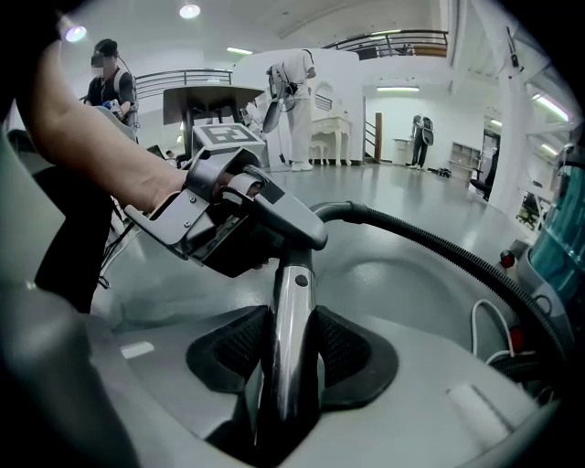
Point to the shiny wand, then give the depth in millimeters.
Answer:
(290, 303), 100 millimeters

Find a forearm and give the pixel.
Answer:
(101,136)

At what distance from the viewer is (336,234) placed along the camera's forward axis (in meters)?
0.386

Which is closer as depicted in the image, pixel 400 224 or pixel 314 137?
pixel 400 224

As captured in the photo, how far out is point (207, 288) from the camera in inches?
9.89

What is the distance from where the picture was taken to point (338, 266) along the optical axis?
282mm

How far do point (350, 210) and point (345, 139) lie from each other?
2.458 metres

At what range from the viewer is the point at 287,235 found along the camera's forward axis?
131 millimetres

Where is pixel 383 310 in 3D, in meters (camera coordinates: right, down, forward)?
(0.149, 0.120, 0.185)

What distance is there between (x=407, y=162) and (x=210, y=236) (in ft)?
17.013

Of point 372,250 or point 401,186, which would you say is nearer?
point 372,250

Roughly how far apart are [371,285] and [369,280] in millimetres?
13

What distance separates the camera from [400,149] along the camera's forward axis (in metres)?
3.059

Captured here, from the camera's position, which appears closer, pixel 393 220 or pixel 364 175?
pixel 393 220

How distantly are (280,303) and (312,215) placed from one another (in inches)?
3.38

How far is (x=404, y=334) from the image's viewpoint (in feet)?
0.472

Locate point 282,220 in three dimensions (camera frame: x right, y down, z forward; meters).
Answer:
(-0.008, -0.014, 0.121)

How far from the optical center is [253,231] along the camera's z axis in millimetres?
142

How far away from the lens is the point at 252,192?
121mm
